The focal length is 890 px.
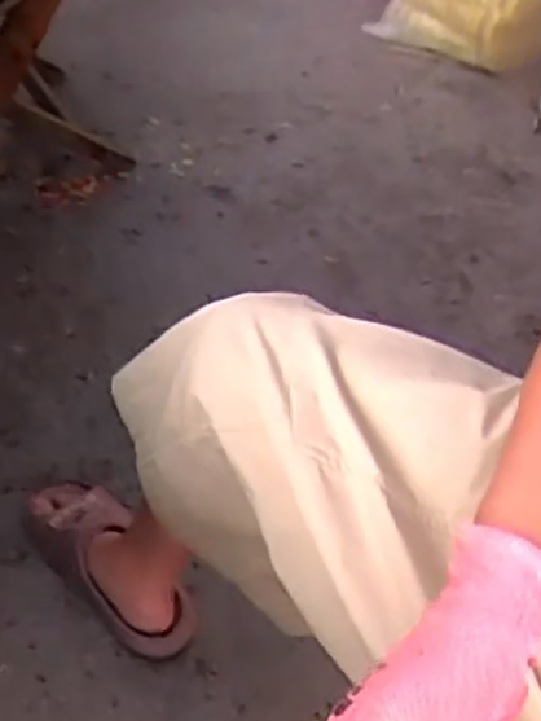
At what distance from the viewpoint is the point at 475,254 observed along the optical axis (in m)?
1.293

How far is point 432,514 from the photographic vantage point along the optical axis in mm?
545

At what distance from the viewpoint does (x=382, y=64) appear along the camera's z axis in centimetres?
150.0

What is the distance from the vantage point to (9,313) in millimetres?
1185

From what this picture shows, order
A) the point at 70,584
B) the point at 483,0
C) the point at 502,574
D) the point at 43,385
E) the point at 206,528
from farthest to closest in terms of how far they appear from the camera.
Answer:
the point at 483,0
the point at 43,385
the point at 70,584
the point at 206,528
the point at 502,574

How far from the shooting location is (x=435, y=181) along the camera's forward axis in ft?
4.465

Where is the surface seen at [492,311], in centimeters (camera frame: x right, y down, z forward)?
(30.5, -6.6, 124.0)

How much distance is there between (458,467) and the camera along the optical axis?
0.553 meters

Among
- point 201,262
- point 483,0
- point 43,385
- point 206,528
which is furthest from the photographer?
point 483,0

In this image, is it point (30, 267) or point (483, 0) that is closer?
point (30, 267)

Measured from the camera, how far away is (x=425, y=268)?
4.219ft

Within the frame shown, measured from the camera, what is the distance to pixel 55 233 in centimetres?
122.7

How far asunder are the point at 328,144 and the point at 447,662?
1.199 m

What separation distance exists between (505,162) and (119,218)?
1.930 ft

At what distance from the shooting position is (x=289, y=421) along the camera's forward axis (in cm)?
57.8

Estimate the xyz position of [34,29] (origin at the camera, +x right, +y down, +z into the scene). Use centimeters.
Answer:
(-27.8, -38.6, 108.7)

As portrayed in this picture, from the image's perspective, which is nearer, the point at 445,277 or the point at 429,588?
the point at 429,588

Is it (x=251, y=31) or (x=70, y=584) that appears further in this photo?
(x=251, y=31)

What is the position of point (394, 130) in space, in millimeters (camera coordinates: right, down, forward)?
(195, -361, 1454)

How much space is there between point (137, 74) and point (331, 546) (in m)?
1.100

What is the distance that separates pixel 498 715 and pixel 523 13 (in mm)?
1321

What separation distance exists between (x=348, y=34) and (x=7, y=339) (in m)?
0.787

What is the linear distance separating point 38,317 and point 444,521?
78.4 cm
